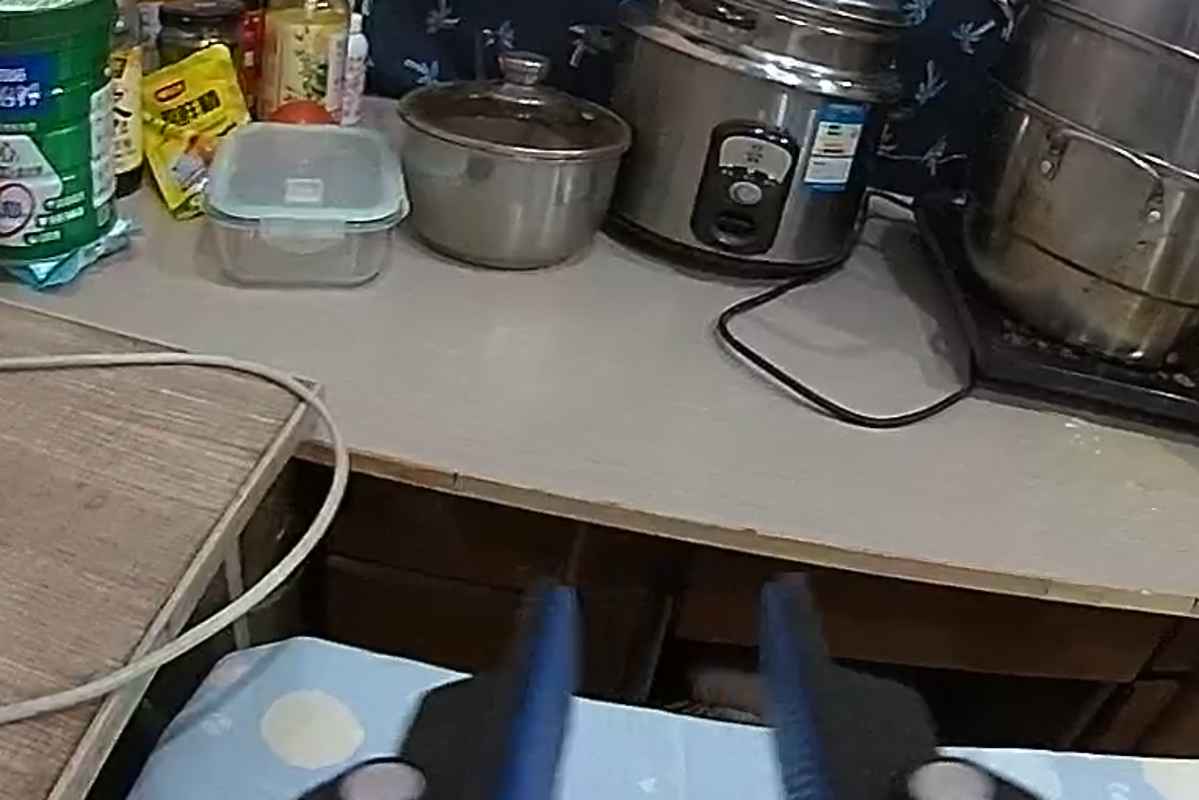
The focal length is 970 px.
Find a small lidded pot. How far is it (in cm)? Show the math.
Pixel: (505, 163)
Opposite edges: (403, 169), (623, 152)
Apparent size = √((623 - 403)² + (169 - 152)²) = 221 px
Real size ≈ 17.4 cm
Distance = focal length · real size / apparent size = 970 · 17.4 / 221 = 76.4 cm
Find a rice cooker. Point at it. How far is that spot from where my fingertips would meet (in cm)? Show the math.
Where the fingertips would meet: pixel (664, 601), depth ≈ 13.1 cm
Rice cooker: pixel (751, 104), depth ≈ 73.9 cm
Forward = object depth - fingertip depth = 73.9 - 13.1 = 60.8 cm
Right of the fingertips ≈ 6.7 cm
Down from the fingertips ≈ -22.8 cm
Straight-line distance = √(forward² + right² + down²) = √(60.8² + 6.7² + (-22.8)²) = 65.3 cm
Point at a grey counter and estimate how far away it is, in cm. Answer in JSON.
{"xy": [663, 414], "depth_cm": 62.5}
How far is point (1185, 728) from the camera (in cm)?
79.1
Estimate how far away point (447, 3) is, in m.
1.032
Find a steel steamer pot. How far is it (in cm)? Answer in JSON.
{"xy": [1151, 151], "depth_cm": 64.3}
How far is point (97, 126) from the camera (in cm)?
58.0
